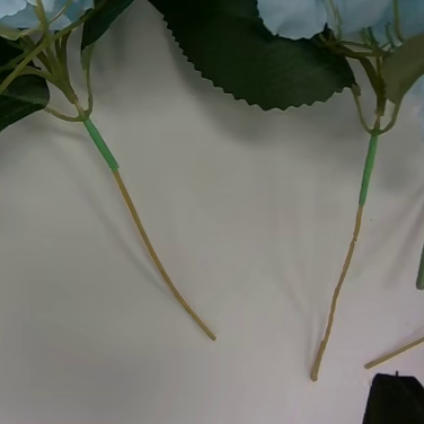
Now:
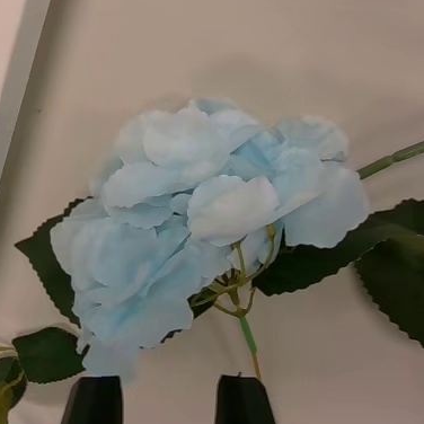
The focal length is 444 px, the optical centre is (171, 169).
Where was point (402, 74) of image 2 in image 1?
out of view
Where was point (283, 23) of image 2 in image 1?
out of view
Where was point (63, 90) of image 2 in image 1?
out of view
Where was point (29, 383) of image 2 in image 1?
out of view
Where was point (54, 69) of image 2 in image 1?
out of view
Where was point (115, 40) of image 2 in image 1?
out of view
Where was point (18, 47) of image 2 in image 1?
out of view
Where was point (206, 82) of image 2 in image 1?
out of view
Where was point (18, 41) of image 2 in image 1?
out of view
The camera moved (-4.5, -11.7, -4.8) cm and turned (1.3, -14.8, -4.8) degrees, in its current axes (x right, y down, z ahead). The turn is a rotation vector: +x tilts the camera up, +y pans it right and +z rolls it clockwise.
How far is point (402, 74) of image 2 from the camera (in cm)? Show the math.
Same point in image 1: out of view, so can't triangulate
Depth by eye ≈ 24.2 cm
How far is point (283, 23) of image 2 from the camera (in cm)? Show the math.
Same point in image 1: out of view, so can't triangulate
Depth by eye ≈ 23.4 cm
